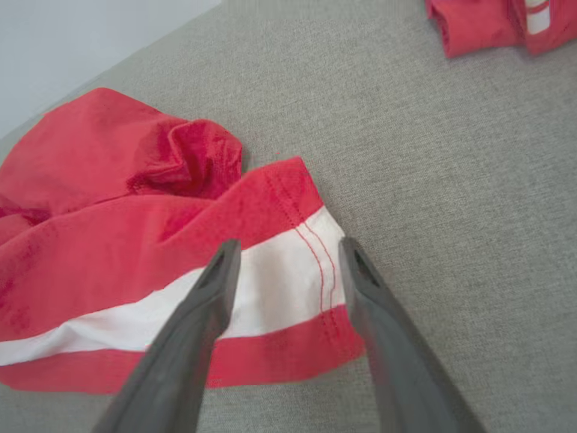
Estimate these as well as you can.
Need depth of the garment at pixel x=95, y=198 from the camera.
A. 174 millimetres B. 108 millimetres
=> A.
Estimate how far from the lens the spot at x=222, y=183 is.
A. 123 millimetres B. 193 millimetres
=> B.
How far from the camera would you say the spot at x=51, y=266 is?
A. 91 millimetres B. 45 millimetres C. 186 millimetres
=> C.
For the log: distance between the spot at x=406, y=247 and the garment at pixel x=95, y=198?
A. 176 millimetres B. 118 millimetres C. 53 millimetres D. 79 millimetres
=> A.
